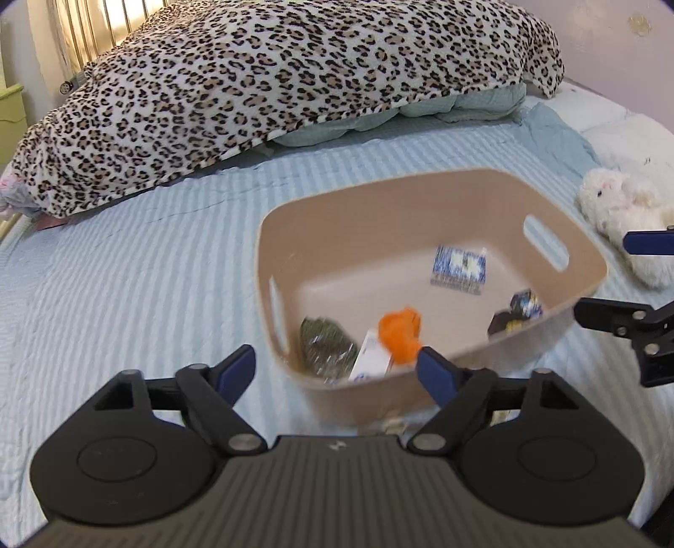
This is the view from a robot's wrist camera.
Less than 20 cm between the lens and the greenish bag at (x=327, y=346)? no
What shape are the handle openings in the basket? Elongated, rounded slots
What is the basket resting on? A bed with a light blue striped cover
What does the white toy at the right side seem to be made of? It seems to be made of soft, fluffy plush fabric.
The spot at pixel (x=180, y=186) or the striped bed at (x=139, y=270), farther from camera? spot at pixel (x=180, y=186)
